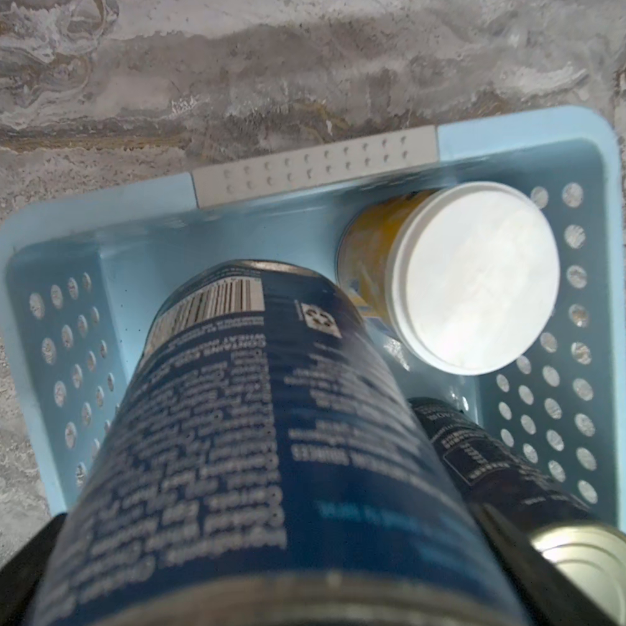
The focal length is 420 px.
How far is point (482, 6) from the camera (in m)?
0.210
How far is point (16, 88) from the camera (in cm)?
19.0
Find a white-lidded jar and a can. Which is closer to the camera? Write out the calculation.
White-lidded jar: at (451, 261), depth ≈ 14.5 cm
Can: at (268, 510), depth ≈ 4.8 cm
Depths: 4.8 < 14.5
Closer to the camera: can
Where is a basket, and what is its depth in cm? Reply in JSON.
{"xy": [140, 256], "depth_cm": 20.7}
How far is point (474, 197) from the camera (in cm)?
14.4
